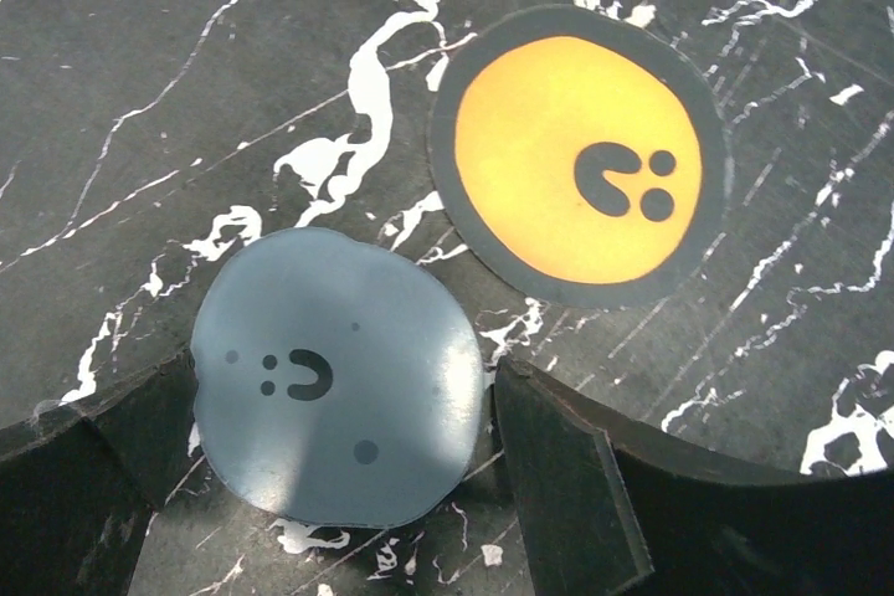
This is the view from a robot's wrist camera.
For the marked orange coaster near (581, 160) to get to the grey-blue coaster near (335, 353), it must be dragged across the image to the left.
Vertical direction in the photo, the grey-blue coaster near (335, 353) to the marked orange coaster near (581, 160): up.
